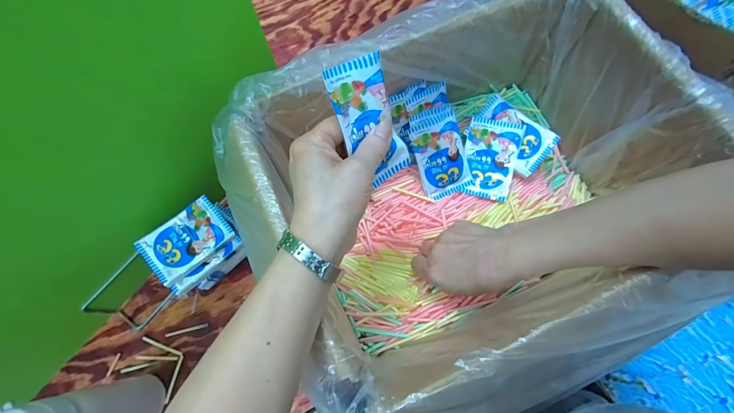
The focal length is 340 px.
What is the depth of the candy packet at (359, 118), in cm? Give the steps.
Opposite edges: (349, 60), (389, 177)
Actual span ≈ 10.3 cm
Apparent span = sqrt((389 - 349)^2 + (177 - 60)^2) = 124 px
Depth = focal length * actual span / apparent span = 340 * 10.3 / 124 = 28.2 cm
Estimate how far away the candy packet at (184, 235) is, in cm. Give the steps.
Opposite edges: (149, 267), (219, 211)
Actual span ≈ 11.7 cm
Apparent span = sqrt((219 - 149)^2 + (267 - 211)^2) = 90 px
Depth = focal length * actual span / apparent span = 340 * 11.7 / 90 = 44.2 cm
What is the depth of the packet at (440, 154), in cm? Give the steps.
Opposite edges: (429, 116), (451, 194)
Actual span ≈ 10.6 cm
Apparent span = sqrt((451 - 429)^2 + (194 - 116)^2) = 81 px
Depth = focal length * actual span / apparent span = 340 * 10.6 / 81 = 44.5 cm
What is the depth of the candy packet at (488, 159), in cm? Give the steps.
Opposite edges: (497, 120), (479, 197)
Actual span ≈ 10.6 cm
Apparent span = sqrt((497 - 479)^2 + (197 - 120)^2) = 79 px
Depth = focal length * actual span / apparent span = 340 * 10.6 / 79 = 45.6 cm
